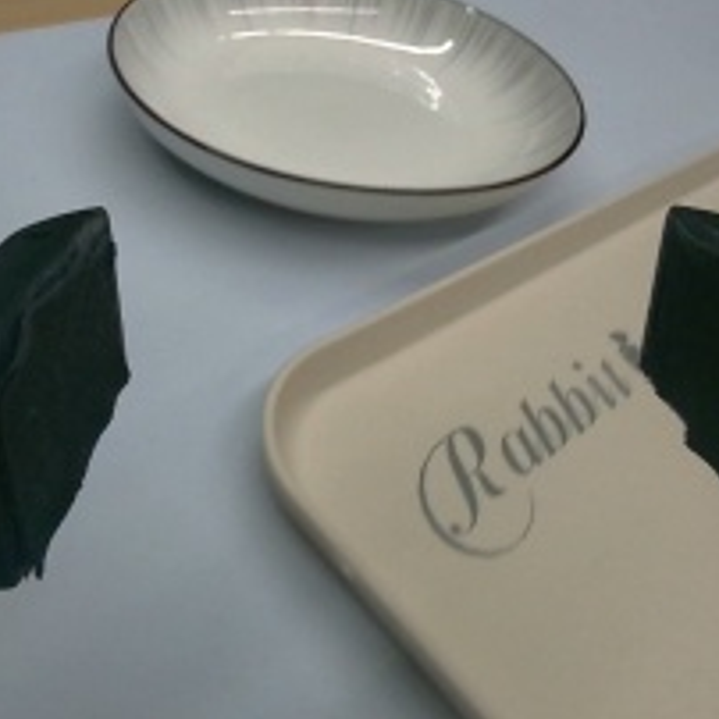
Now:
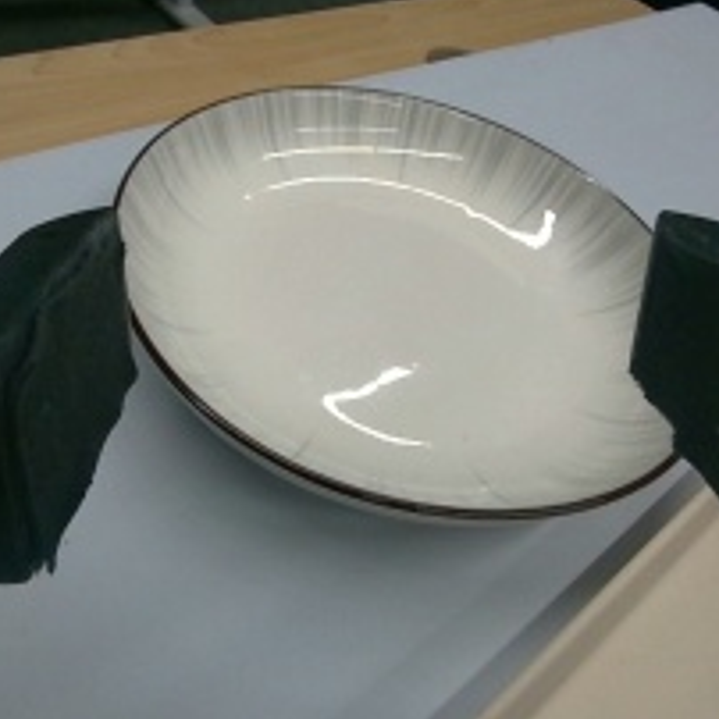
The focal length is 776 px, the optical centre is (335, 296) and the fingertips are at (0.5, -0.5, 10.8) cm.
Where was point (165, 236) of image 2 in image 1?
[151, 60]
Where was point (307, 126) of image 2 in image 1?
out of view
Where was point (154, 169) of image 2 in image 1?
[143, 11]
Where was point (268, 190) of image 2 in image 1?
[236, 37]
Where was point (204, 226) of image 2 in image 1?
[183, 59]
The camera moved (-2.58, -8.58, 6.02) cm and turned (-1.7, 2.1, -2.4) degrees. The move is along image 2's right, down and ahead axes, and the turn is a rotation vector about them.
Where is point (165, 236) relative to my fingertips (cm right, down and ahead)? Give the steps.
Match in image 1: (151, 60)
Lens distortion: small
Corrected for the turn = (151, 60) rotated by (1.7, -2.1, 2.4) degrees = (130, 24)
Disparity in y = 24 - 236 = -212 px
Pixels from centre = 24 - 296 = -272 px
Depth = (focal length · move down - pixels from centre · move ahead) / disparity = (776 · (-8.58) - (-272) · 6.02) / (-212) = (-6658.08 - (-1637.44)) / (-212) = -5020.64 / (-212) = 23.7 cm
Right of the camera = (x - centre x) · depth / focal length = (165 - 335) · 23.7 / 776 = -5.2 cm
Down from the camera = (y - centre y) · depth / focal length = (236 - 296) · 23.7 / 776 = -1.8 cm
From the fingertips = (right, down, depth) - fingertips = (-5.2, -1.8, 23.7) - (0.5, -0.5, 10.8) = (-5.7, -1.3, 12.9) cm
Between the fingers? no
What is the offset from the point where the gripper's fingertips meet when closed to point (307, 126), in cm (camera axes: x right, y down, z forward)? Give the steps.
Match in image 1: out of view, so can't triangulate
Depth by eye ≈ 28.6 cm
Right of the camera = (x - centre x) · depth / focal length = (307 - 335) · 28.6 / 776 = -1.0 cm
Down from the camera = (y - centre y) · depth / focal length = (126 - 296) · 28.6 / 776 = -6.3 cm
From the fingertips = (right, down, depth) - fingertips = (-1.0, -6.3, 28.6) - (0.5, -0.5, 10.8) = (-1.5, -5.8, 17.8) cm
Between the fingers? no
